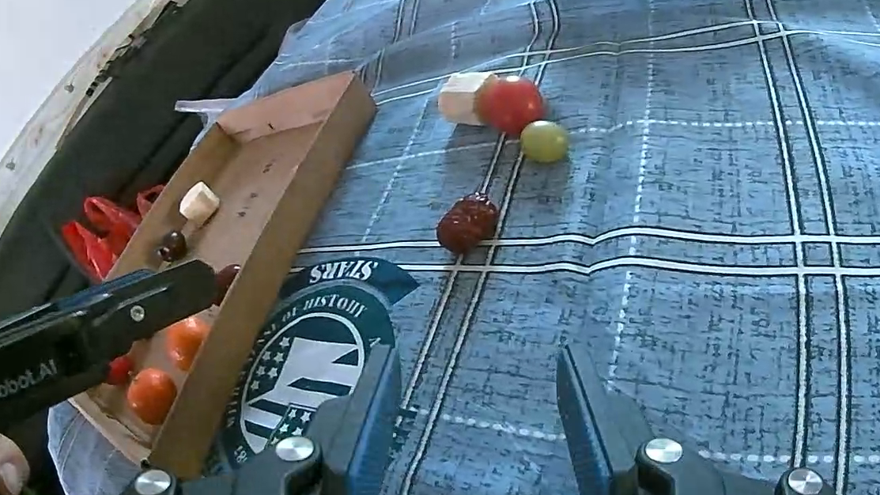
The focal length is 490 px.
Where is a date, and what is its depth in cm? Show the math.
Pixel: (468, 222)
Endpoints: (442, 247), (493, 203)
Span in pixels = √((493 - 442)² + (247 - 203)²) = 67 px
Real span ≈ 3.1 cm
Depth = focal length · real span / span in pixels = 490 · 3.1 / 67 = 22.7 cm
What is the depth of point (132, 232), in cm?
91.6
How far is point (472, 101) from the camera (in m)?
0.27
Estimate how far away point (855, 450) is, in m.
0.11
